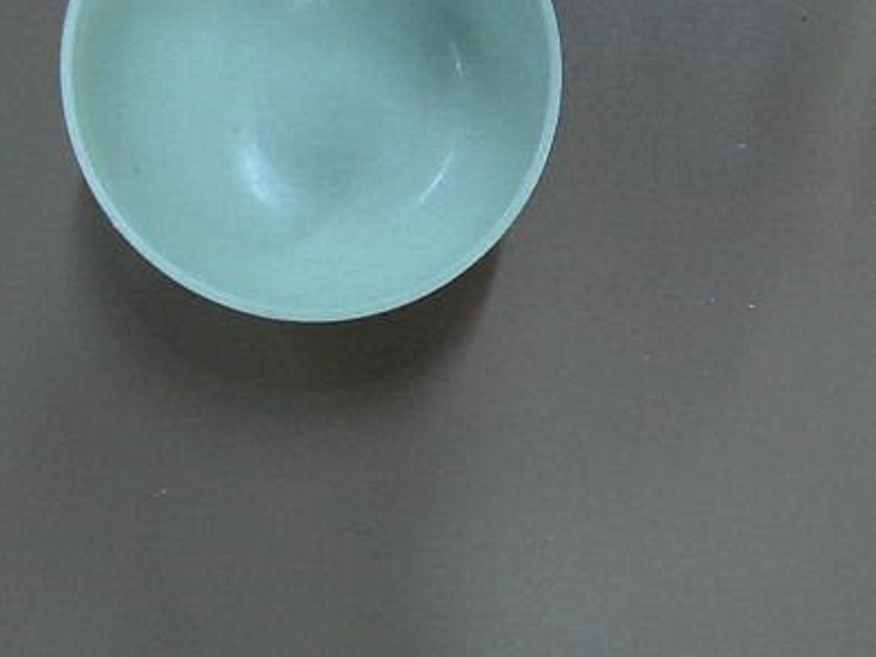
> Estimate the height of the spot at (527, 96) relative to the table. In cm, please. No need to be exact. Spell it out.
Four centimetres.
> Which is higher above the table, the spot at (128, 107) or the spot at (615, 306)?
The spot at (128, 107).
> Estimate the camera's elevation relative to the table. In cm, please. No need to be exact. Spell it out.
Thirty-three centimetres.
